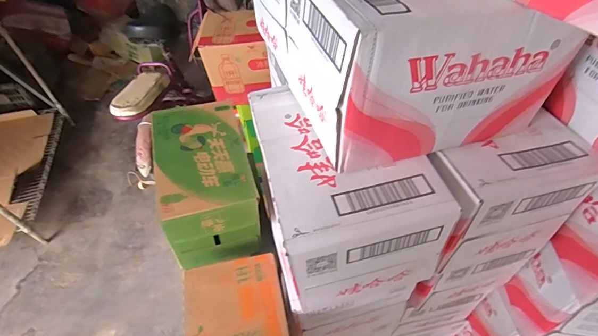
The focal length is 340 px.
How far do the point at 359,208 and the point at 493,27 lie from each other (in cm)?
28.6

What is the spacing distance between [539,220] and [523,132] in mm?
156

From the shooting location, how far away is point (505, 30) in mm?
428

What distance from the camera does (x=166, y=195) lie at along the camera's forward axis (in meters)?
0.65

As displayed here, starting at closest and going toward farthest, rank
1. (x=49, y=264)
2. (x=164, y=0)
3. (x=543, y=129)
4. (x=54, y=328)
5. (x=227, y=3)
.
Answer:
(x=543, y=129) < (x=54, y=328) < (x=49, y=264) < (x=227, y=3) < (x=164, y=0)

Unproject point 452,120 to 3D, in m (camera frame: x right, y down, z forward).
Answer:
(0.227, -0.070, 0.509)

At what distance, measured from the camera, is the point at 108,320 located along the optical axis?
4.489ft

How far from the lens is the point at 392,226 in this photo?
0.48 meters

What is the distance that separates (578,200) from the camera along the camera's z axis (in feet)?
1.95

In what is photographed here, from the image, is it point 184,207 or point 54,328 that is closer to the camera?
point 184,207

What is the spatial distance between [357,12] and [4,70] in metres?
1.89

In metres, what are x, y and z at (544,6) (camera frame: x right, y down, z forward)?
(0.292, -0.192, 0.409)

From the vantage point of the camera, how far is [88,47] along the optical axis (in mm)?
2164

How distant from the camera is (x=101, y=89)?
213.5 centimetres

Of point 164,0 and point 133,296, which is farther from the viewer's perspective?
point 164,0

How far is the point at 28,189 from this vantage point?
1.55 m

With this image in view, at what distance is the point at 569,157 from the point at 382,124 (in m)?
0.33

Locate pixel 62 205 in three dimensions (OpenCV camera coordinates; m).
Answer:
(-1.139, 0.181, 1.659)

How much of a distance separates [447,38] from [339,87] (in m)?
0.14

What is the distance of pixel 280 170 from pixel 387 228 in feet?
0.62

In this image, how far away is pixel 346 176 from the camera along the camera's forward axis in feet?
1.76

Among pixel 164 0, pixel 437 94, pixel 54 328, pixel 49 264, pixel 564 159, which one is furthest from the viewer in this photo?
pixel 164 0
